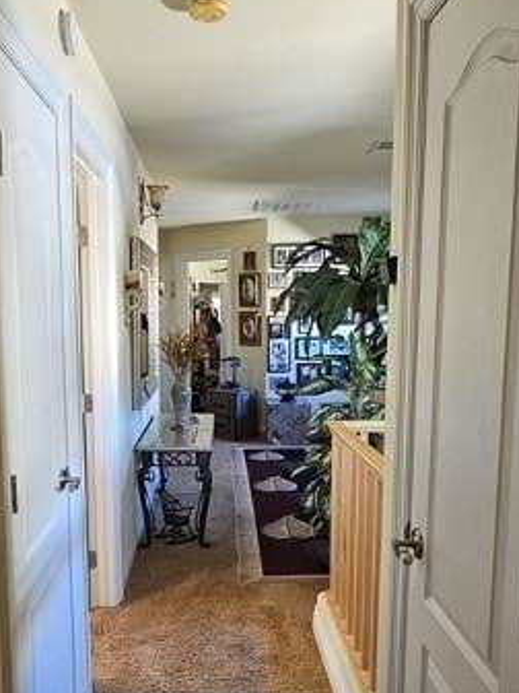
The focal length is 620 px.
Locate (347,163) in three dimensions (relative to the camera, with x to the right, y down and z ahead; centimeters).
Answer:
(62, -131, 482)

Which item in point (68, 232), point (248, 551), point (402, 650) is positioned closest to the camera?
point (402, 650)

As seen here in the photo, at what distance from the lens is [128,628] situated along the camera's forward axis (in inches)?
108

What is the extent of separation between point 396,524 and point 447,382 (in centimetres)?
45

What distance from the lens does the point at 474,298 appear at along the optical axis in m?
1.18

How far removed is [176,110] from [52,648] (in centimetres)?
271

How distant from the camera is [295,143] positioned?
163 inches

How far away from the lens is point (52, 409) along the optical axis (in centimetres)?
181

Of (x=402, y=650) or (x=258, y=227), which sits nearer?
(x=402, y=650)

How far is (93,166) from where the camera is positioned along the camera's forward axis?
8.47 feet

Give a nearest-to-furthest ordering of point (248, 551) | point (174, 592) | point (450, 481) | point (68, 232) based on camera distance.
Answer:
point (450, 481), point (68, 232), point (174, 592), point (248, 551)

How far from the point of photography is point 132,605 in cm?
295

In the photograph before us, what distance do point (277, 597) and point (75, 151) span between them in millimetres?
2303

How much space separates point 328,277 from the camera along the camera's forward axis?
3.46 m

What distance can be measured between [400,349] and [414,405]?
0.16m

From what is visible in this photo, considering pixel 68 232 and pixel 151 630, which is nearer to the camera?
pixel 68 232

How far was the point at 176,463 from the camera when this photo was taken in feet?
12.8

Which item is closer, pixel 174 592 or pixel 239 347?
pixel 174 592

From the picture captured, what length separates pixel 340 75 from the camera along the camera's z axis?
2.97 metres

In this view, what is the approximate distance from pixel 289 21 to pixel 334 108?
3.65 feet

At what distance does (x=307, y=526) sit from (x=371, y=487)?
7.13 ft

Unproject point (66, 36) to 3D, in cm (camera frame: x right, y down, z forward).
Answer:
(-64, -99, 208)

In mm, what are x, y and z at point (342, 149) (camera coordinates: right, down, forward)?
(538, -1293, 4395)
